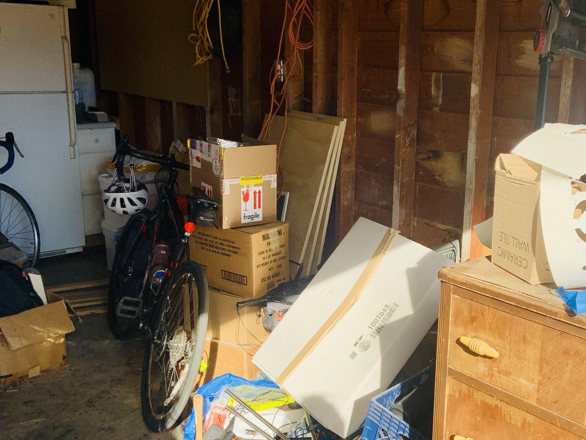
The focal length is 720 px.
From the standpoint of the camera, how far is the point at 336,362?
103 inches

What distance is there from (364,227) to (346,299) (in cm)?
39

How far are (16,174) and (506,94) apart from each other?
11.8 ft

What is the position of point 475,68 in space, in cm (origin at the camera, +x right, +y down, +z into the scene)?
(76, -63, 296)

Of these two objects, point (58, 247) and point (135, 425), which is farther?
point (58, 247)

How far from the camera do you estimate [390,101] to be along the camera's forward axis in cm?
351

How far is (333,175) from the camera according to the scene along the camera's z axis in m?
3.79

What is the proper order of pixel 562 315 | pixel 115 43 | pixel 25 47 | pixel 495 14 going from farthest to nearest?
pixel 115 43 → pixel 25 47 → pixel 495 14 → pixel 562 315

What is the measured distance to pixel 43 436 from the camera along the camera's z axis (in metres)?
3.16

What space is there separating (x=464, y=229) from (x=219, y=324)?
123 cm

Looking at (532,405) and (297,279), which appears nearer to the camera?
(532,405)

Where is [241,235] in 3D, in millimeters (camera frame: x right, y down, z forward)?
(-234, 75, 3380)

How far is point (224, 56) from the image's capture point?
463cm

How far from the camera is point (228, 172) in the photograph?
345 centimetres

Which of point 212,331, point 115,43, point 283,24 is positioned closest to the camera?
point 212,331

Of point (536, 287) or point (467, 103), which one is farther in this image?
point (467, 103)

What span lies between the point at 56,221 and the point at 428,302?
3573 millimetres

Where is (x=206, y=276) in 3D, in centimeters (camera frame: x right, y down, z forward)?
(-41, 27, 345)

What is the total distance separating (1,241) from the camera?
4327 millimetres

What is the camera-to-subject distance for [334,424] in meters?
2.54

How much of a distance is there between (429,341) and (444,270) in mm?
869

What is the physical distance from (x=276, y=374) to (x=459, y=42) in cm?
163

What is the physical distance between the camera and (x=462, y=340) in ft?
5.70
